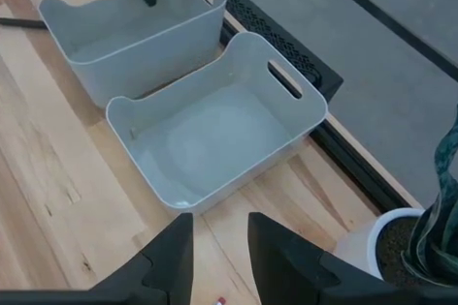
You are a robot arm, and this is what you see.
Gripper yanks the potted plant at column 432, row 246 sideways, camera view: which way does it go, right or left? left
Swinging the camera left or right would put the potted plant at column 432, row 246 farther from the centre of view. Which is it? left
